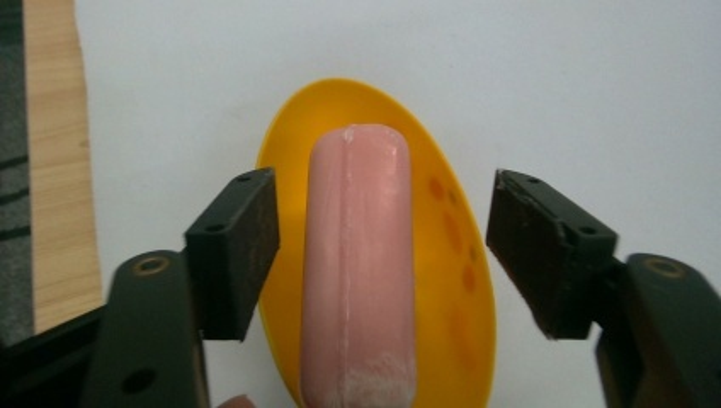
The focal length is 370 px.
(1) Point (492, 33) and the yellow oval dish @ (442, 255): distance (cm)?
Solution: Roughly 14.8cm in a straight line.
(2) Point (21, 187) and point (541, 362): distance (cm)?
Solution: Roughly 87.9cm in a straight line.
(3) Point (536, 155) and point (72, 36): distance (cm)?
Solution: Roughly 26.4cm in a straight line.
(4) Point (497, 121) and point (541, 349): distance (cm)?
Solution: Roughly 11.3cm in a straight line.
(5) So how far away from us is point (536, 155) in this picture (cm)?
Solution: Approximately 19.0cm.
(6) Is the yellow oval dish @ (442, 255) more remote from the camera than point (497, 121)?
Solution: Nope.
